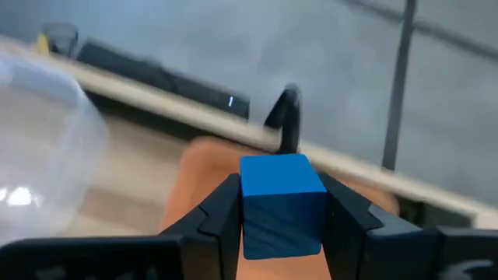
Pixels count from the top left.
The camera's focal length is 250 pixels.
[request] Could you tell me the width of the blue block at pixel [284, 191]? Answer in a sentence.
[reply] Side to side, the width of the blue block at pixel [284, 191] is about 1.1 inches.
[request] How much does the blue block at pixel [284, 191] measure along its longest side? Answer in a sentence.
[reply] The actual length of the blue block at pixel [284, 191] is close to 1.5 inches.
